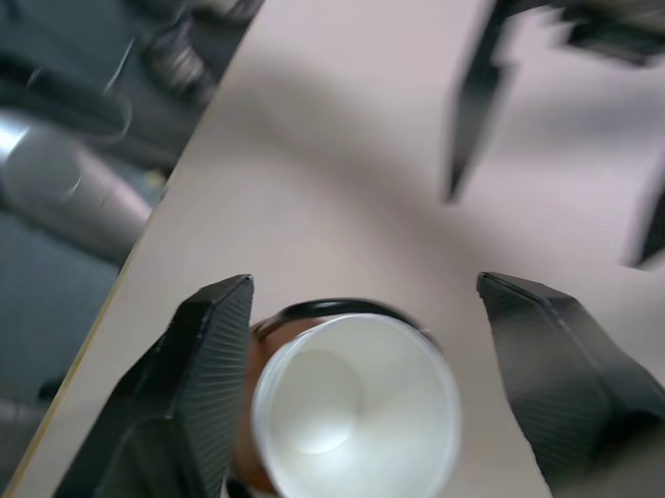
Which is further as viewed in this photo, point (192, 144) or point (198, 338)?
point (192, 144)

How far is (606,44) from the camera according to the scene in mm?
137

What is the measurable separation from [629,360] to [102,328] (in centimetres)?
26.3

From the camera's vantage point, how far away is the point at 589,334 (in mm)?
68

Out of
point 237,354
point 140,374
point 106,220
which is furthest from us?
point 106,220

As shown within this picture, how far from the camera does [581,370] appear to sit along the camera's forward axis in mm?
65

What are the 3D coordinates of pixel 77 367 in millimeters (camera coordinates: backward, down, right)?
(-239, 70, -148)

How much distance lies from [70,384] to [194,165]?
0.530 ft

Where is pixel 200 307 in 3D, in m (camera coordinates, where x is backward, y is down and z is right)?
(-0.076, 0.011, -0.024)

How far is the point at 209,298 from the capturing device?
8.0 centimetres

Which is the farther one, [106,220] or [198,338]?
[106,220]

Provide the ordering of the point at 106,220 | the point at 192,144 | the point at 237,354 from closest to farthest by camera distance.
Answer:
the point at 237,354, the point at 192,144, the point at 106,220

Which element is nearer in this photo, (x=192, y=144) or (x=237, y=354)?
(x=237, y=354)

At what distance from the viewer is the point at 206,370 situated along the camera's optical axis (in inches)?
2.67

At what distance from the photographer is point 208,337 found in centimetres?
7.0

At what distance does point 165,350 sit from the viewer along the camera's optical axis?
0.066 meters

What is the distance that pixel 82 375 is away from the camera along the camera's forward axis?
0.781ft

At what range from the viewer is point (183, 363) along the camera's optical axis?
0.064m

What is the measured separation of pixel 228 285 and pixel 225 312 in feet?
0.035

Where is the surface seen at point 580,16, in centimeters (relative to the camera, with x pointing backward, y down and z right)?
(-13.5, -7.8, 8.4)

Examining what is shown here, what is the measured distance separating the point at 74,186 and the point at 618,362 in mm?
443

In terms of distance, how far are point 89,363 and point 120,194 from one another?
0.222 metres

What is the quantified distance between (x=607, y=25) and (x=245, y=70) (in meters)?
0.268
